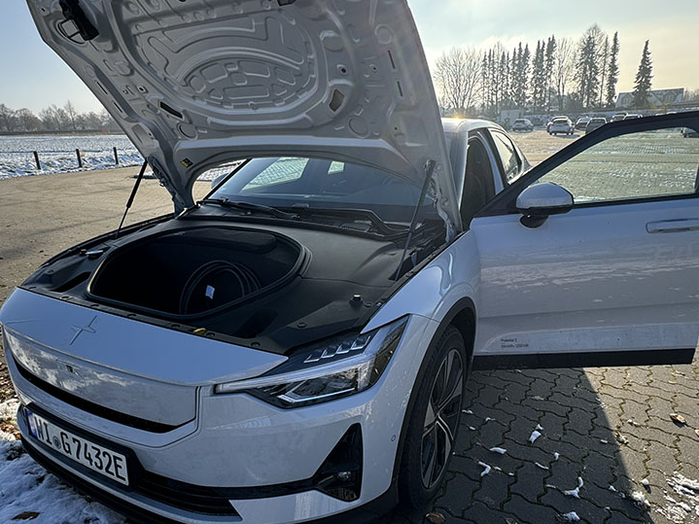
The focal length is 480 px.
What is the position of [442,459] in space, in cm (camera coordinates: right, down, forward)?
(43, 91, 225)

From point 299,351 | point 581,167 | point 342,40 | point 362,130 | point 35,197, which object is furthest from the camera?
point 35,197

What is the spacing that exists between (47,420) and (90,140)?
178 ft

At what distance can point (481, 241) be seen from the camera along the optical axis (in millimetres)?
2608

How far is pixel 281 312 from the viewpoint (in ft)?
5.92

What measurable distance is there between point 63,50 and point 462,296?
2.48m

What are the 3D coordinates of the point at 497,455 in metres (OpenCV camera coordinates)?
(0.78, 1.02, 2.57)

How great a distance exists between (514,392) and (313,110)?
2.21m

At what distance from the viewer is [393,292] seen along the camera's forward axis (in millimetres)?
1821

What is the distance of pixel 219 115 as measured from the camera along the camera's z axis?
2.72m

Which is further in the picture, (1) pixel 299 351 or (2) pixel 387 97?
(2) pixel 387 97

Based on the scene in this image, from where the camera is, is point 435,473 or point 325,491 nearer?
point 325,491

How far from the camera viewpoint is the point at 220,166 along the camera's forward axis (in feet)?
10.9

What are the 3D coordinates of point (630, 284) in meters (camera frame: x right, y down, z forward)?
(1.49, 0.11, 2.56)

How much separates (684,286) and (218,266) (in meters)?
2.44

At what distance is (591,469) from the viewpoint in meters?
2.49

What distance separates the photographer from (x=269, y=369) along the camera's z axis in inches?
59.7

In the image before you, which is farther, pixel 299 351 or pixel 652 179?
pixel 652 179

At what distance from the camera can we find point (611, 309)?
2.63m

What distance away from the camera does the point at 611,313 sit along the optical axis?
8.65ft

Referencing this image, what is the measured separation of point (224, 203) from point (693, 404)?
10.7 ft

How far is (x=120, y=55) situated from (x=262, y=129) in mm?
819

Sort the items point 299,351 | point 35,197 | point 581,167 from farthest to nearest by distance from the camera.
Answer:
point 35,197
point 581,167
point 299,351
